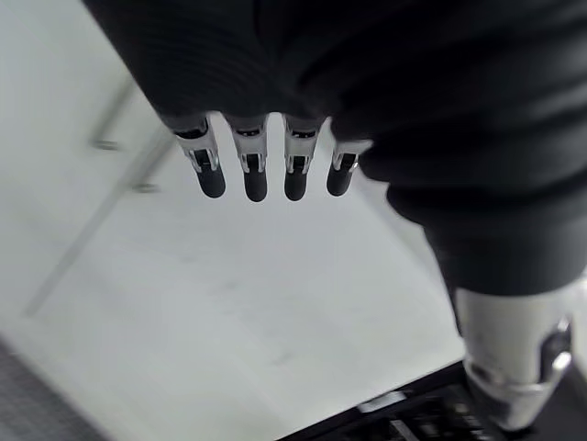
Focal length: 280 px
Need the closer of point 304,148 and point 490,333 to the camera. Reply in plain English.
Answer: The closer one is point 490,333.
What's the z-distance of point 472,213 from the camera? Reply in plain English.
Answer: Somewhere near 0.063 metres.
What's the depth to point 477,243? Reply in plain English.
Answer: The depth is 0.068 metres.
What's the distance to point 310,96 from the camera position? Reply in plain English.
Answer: About 0.066 metres from the camera.
